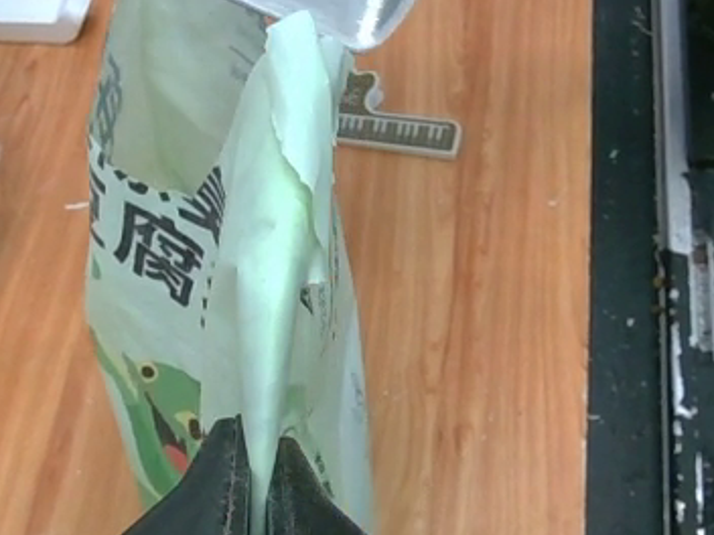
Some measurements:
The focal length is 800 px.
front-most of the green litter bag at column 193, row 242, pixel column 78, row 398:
green litter bag at column 193, row 242
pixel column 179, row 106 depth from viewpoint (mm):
193
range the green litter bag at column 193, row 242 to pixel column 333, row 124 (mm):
70
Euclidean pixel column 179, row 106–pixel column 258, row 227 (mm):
78
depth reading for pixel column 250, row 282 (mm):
124
